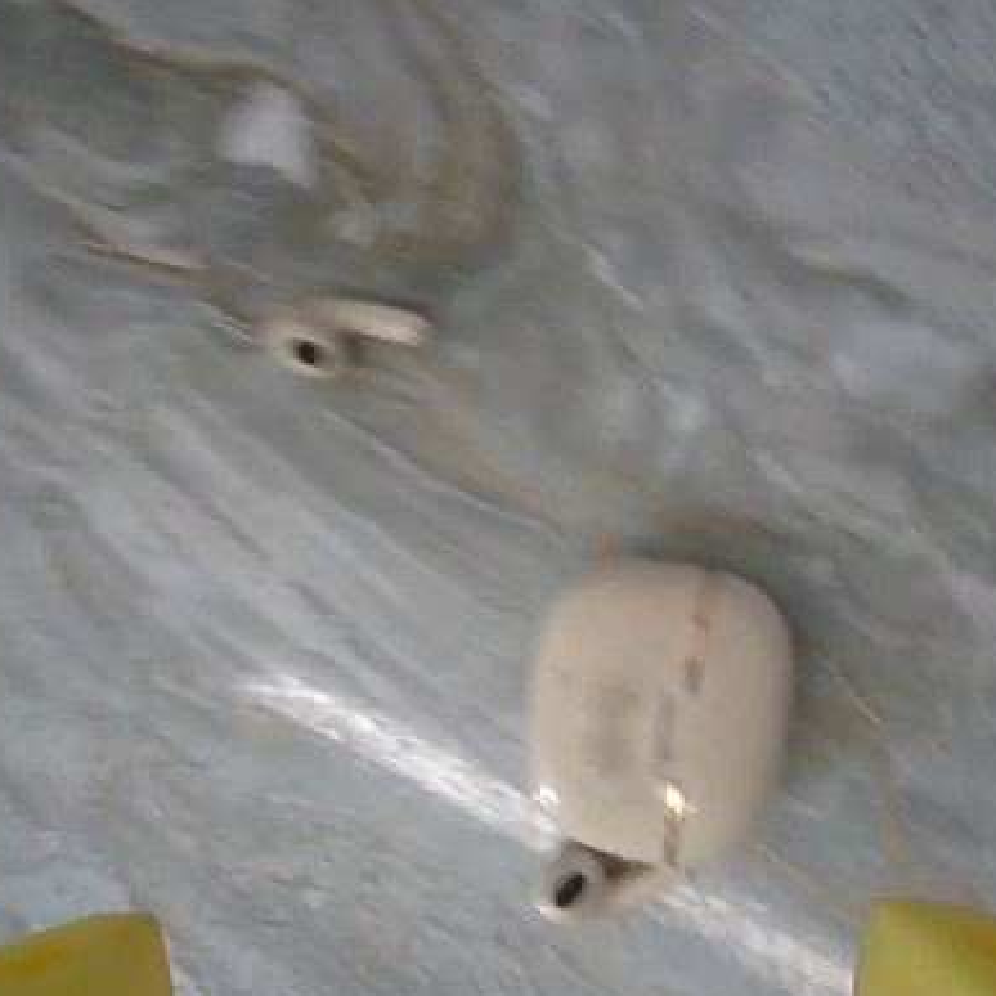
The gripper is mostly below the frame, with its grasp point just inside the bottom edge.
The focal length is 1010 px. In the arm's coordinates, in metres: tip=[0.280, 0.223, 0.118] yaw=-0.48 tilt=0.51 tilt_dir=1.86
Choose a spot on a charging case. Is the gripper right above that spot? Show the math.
Charging case: at (660, 709)
Going straight down, the gripper lands at: (683, 748)
Error right in the picture ≈ -0.004 m
Error up in the picture ≈ 0.007 m
Picture right, in the arm's axes = (cos(yaw), sin(yaw)) = (cos(-0.48), sin(-0.48)) = (0.887, -0.462)
Picture up, in the arm's axes = (-sin(yaw), cos(yaw)) = (0.462, 0.887)
Move = error right * picture right + error up * picture up = -0.004 * (0.887, -0.462) + 0.007 * (0.462, 0.887) = (0.000, 0.008) m
New position = tip + move = (0.280, 0.223) + (0.000, 0.008) = (0.280, 0.231) m
Distance to move = sqrt(0.000^2 + 0.008^2) = 0.008 m
Lined up (within 0.02 m)? 0.008 < 0.02, so yes
